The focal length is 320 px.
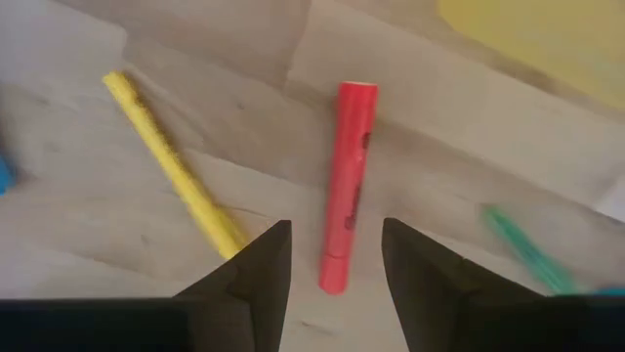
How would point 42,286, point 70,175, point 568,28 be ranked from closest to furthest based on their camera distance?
1. point 568,28
2. point 70,175
3. point 42,286

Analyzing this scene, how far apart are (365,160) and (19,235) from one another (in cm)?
21.3

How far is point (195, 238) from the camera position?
0.192m

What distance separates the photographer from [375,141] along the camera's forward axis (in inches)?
6.70

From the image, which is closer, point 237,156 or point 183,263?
point 237,156

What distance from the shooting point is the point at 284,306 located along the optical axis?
0.299 feet

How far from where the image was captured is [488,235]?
0.191m

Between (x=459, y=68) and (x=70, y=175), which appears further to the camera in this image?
(x=70, y=175)

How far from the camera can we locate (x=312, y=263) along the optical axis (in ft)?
0.650

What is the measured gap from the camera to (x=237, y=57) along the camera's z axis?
155 millimetres

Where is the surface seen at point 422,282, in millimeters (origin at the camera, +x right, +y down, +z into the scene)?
(28, 26, 78)

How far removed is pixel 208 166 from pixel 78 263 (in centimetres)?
11.1

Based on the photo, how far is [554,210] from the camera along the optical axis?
7.29 inches

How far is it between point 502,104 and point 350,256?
11.9 centimetres

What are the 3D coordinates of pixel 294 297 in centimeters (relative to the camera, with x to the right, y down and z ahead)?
(-1.0, 7.8, 20.8)

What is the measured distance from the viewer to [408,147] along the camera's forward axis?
0.171 m

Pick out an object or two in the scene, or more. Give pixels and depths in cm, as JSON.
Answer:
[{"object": "red marker", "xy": [348, 186], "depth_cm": 16.1}]

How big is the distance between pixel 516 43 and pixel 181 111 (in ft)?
0.558
